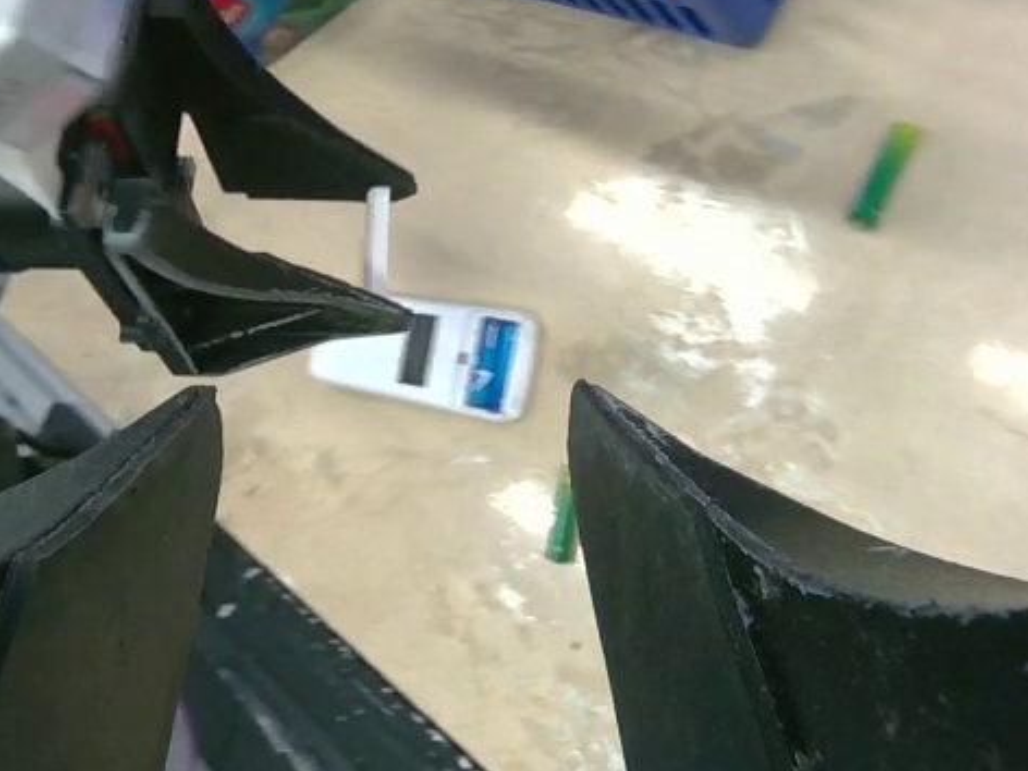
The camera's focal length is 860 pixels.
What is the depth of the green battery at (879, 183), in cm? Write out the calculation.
Real span ≈ 4.3 cm
Endpoints: (859, 225), (908, 126)
Span in pixels = √((908 − 859)² + (225 − 126)²) = 110 px
Distance from the camera = focal length × real span / span in pixels = 860 × 4.3 / 110 = 33.6 cm
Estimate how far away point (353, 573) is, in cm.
45.5
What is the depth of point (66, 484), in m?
0.098
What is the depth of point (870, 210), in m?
0.337
